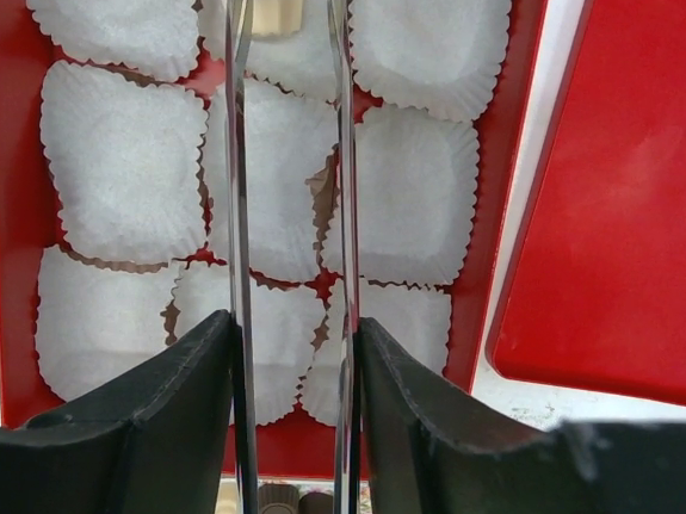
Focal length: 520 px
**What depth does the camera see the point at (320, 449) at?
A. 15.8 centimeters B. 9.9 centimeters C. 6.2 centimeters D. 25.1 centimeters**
D.

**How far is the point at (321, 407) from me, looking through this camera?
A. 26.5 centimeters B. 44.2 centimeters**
A.

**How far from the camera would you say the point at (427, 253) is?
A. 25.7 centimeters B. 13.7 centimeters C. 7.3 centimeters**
A.

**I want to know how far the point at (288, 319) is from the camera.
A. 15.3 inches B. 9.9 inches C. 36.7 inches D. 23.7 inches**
B.

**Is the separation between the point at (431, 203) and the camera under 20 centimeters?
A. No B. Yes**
A.

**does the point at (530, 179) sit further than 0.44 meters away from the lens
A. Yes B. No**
B.

